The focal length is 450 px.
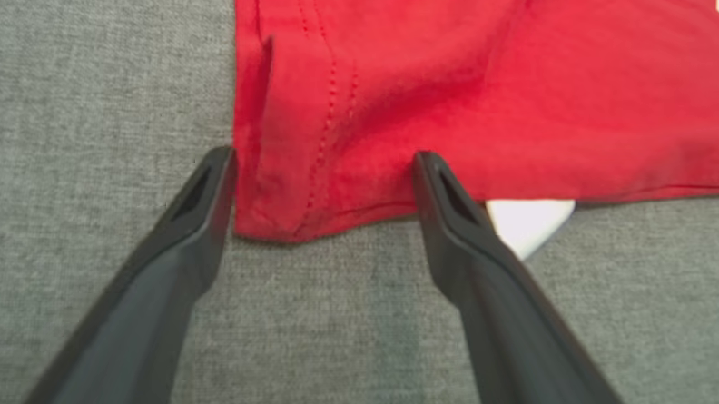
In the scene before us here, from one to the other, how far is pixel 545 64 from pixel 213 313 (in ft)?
0.41

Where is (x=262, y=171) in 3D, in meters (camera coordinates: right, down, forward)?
(-0.022, -0.007, 0.099)

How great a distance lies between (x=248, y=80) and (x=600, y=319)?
4.25 inches

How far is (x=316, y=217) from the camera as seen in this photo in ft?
0.34

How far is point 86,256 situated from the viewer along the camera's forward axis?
0.09 meters

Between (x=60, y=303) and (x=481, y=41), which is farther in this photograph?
(x=481, y=41)

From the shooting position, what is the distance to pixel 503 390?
0.07 metres

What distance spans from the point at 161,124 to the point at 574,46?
0.449 ft

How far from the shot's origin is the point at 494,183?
0.12 meters

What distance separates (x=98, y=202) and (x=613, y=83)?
16.0 cm

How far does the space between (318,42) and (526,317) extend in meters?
0.08

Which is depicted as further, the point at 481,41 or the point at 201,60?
the point at 481,41

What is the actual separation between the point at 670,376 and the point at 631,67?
9.8 cm

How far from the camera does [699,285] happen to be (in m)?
0.14

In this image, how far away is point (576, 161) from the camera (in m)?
0.13

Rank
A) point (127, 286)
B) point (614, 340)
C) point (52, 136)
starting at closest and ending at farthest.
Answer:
point (127, 286) → point (52, 136) → point (614, 340)

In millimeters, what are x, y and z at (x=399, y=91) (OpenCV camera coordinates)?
(10, -29, 116)

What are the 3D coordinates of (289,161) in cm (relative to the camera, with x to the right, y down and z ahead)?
(-1.6, -0.9, 10.1)

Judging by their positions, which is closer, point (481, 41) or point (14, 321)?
point (14, 321)

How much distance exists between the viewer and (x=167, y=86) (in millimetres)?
102

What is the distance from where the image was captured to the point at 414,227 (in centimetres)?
11.5

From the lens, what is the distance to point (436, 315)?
11.0 cm

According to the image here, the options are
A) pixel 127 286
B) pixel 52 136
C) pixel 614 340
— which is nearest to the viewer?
pixel 127 286
